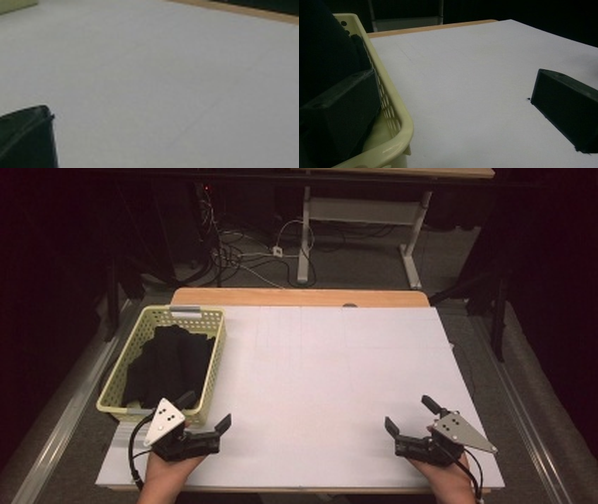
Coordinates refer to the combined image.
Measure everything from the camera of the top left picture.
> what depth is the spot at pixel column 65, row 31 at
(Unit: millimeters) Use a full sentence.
The camera sees the spot at pixel column 65, row 31 at a depth of 434 millimeters.
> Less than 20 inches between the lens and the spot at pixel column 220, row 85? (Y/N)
Y
